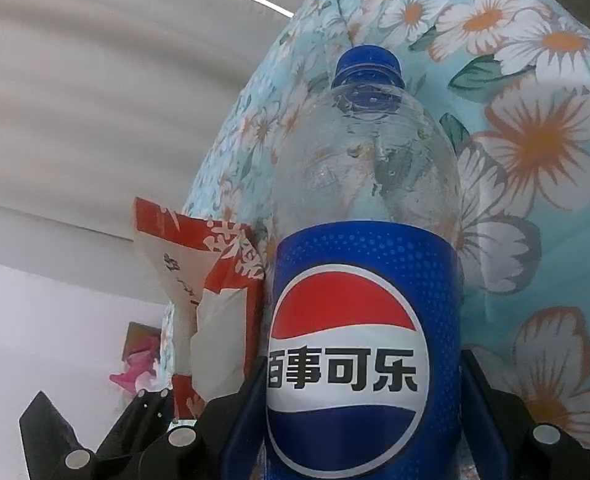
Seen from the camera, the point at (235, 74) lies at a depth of 113.6cm.
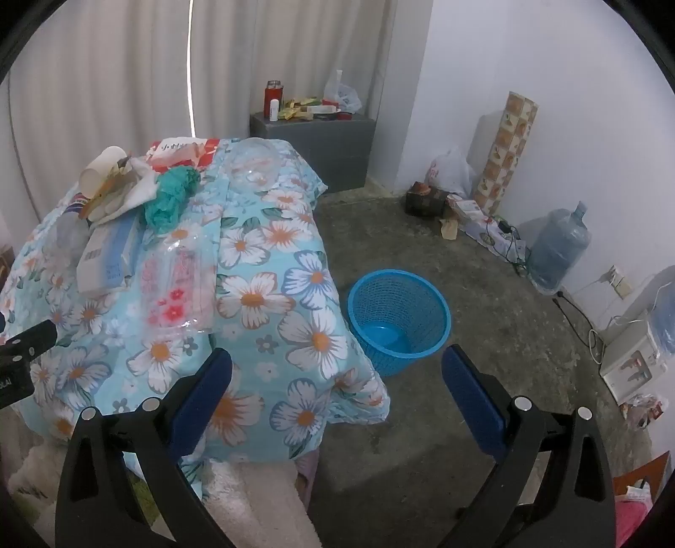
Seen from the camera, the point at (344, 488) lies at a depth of 48.1cm.
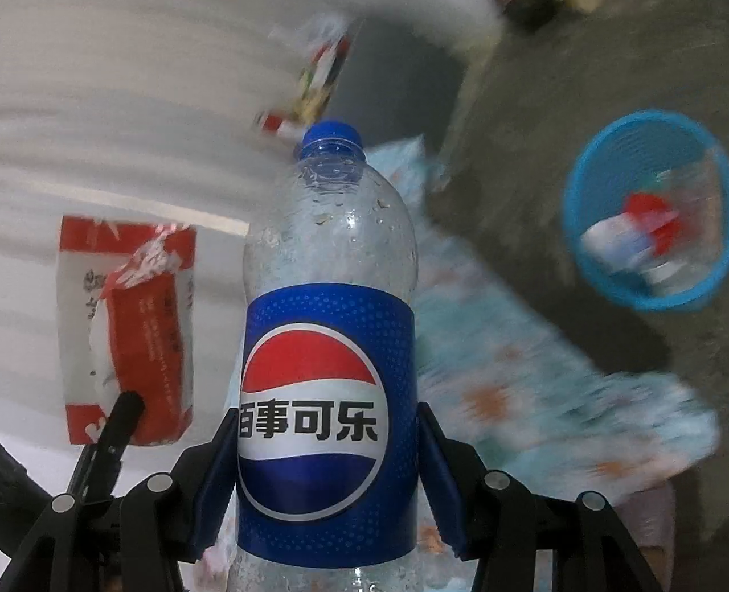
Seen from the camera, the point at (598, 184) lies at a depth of 38.5cm.
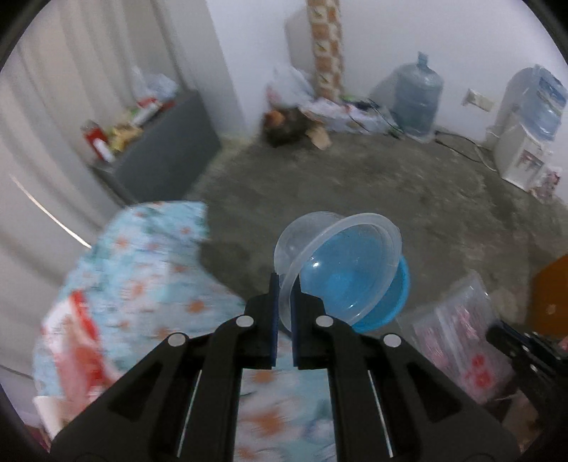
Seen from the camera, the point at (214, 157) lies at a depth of 112.3cm.
